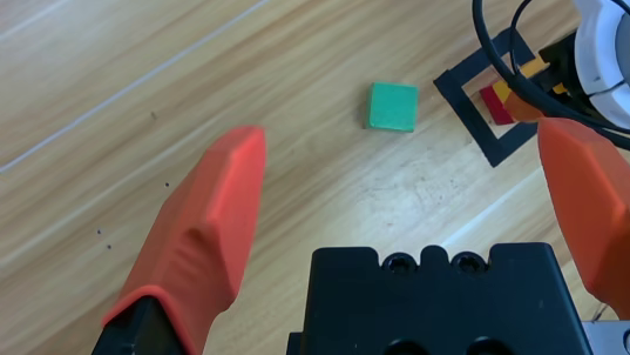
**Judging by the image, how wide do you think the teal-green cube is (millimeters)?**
42 millimeters

